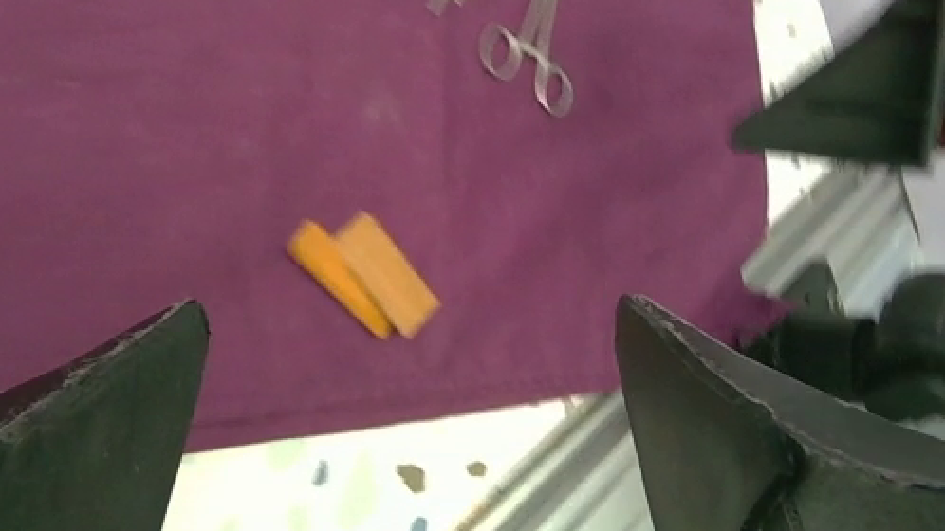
For the purple cloth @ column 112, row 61, what's the left/right correction for the gripper?
Answer:
11.9 cm left
Along the approach direction, how far is the purple cloth past the fingertips?
Answer:
About 14.1 cm
